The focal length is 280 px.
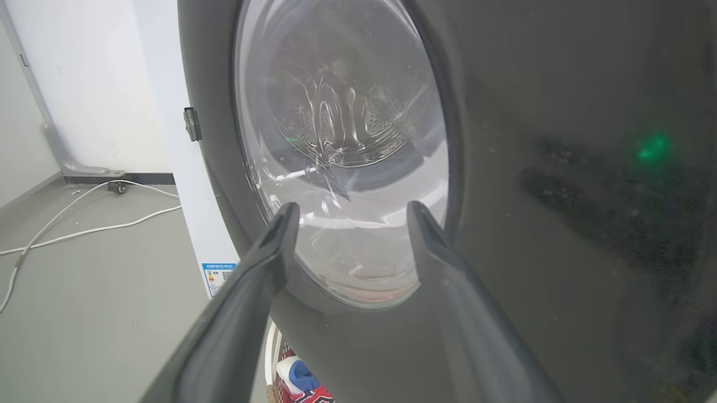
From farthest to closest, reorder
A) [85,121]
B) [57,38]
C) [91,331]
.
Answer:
[85,121], [57,38], [91,331]

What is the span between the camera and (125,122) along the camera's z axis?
943mm

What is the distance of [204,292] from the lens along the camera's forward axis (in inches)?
26.69

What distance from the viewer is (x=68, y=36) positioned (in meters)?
0.775

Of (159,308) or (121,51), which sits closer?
(159,308)

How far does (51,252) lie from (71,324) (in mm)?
323

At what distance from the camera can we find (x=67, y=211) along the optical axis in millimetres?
900

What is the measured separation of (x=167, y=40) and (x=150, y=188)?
3.017 ft

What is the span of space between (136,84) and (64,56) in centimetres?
21.4

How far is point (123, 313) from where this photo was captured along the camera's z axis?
2.010 ft

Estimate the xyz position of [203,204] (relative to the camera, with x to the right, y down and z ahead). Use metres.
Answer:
(-0.275, 0.019, 0.489)

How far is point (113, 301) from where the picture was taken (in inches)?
25.10

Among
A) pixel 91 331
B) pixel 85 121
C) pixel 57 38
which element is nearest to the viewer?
pixel 91 331

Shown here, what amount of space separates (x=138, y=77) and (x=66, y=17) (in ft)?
0.774

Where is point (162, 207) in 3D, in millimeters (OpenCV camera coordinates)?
(-688, 51, 962)

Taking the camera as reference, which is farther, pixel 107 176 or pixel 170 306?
pixel 107 176

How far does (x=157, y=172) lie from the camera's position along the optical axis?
3.467 ft

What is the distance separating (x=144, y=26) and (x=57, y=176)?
1039mm

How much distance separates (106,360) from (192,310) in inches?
6.85

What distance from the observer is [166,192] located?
1046mm

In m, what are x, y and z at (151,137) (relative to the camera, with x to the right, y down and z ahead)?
(-0.747, -0.205, 0.982)

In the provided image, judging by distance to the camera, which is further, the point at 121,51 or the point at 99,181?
the point at 99,181

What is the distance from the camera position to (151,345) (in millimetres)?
557
